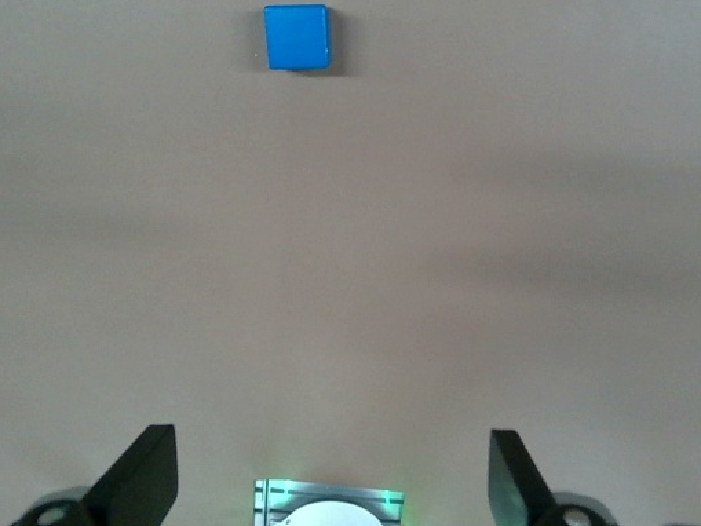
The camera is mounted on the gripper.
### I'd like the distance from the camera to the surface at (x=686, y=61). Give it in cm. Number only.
46.6

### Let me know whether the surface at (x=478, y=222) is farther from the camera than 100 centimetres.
No

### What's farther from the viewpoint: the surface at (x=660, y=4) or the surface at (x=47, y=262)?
surface at (x=47, y=262)

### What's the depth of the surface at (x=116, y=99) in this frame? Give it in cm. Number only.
50.9

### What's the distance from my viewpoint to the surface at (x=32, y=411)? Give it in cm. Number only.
67.5

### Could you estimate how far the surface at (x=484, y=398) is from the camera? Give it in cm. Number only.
63.6

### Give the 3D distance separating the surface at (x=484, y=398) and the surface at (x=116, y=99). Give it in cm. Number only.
51.3

